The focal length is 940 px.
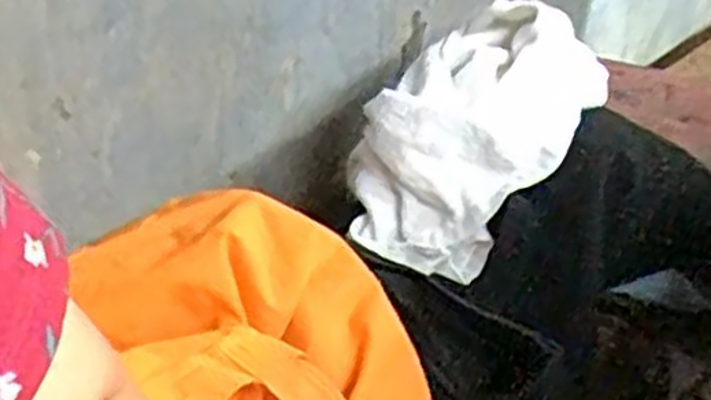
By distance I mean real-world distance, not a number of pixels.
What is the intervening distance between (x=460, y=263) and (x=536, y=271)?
0.062 m

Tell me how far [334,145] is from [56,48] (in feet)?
0.880

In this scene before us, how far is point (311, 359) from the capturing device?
1.597 feet

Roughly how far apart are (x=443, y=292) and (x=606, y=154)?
0.573 ft

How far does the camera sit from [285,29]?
0.714 m

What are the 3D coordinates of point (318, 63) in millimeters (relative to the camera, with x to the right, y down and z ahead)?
(-30, -110, 761)

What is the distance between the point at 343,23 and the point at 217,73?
134 mm

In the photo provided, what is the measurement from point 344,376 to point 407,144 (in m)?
0.223

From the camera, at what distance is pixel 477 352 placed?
60.3 centimetres

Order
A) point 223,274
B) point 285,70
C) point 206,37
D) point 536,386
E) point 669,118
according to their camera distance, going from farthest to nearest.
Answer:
point 669,118
point 285,70
point 206,37
point 536,386
point 223,274

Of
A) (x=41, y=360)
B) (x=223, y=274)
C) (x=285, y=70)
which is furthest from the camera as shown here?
(x=285, y=70)

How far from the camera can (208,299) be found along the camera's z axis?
49.7 cm

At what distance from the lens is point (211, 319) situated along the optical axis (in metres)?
0.499

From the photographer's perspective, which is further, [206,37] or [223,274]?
[206,37]

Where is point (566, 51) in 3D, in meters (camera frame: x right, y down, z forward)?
(0.164, -0.115, 0.719)

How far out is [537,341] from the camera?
1.878 feet

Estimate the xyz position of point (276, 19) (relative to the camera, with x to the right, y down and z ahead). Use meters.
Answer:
(-0.059, -0.134, 0.702)

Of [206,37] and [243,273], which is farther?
[206,37]

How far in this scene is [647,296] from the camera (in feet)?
2.236

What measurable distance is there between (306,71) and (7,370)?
0.516 meters

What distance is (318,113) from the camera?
30.66 inches

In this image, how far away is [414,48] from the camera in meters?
0.851

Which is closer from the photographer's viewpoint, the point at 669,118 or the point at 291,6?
the point at 291,6
